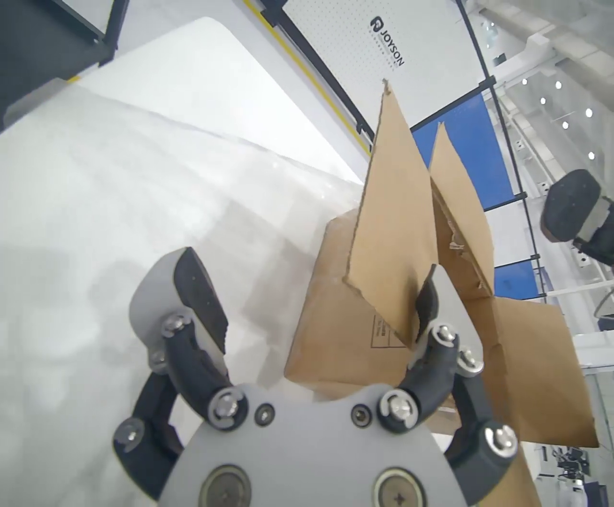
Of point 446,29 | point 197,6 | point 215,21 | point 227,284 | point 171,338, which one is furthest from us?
point 446,29

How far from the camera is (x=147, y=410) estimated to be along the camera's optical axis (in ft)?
0.233

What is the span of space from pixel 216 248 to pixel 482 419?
224mm

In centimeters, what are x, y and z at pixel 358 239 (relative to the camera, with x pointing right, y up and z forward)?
(1.9, 0.6, 9.7)

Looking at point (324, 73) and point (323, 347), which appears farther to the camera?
point (324, 73)

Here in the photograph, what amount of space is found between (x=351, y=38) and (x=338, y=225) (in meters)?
2.157

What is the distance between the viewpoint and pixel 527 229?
2802 millimetres

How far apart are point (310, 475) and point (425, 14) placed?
2.416 metres

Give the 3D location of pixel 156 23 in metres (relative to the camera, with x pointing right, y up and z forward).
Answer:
(-0.691, 1.007, 0.908)

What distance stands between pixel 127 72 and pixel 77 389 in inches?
10.53

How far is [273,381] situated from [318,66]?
243.7cm

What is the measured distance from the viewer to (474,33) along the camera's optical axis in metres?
1.506

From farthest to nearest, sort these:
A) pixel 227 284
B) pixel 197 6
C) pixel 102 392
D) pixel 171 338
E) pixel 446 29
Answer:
1. pixel 446 29
2. pixel 197 6
3. pixel 227 284
4. pixel 102 392
5. pixel 171 338

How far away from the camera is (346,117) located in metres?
2.224

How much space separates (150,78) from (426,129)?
2.511m

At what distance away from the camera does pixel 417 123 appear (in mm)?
2132

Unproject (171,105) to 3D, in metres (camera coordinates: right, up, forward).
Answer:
(-0.147, 0.154, 0.228)

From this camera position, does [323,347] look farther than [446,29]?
No

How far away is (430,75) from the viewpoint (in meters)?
1.799

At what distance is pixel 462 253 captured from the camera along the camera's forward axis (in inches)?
13.47

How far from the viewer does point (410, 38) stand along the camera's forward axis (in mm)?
1629

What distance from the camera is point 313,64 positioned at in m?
1.916

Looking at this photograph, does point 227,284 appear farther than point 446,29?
No
